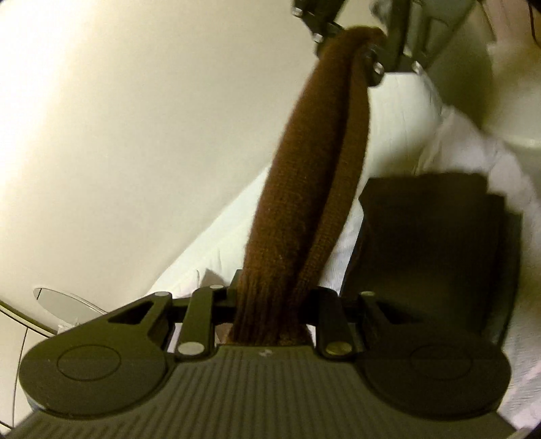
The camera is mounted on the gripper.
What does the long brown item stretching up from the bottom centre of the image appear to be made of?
It appears to be made of soft, ribbed fabric.
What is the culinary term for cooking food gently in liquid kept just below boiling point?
Simmering
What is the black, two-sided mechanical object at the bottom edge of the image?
It is a gripper with two jaws.
Depth of the spot at <210, 249> from the viewer? Measure in m.
0.69 meters.
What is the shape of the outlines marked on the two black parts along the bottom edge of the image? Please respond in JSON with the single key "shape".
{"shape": "oval"}
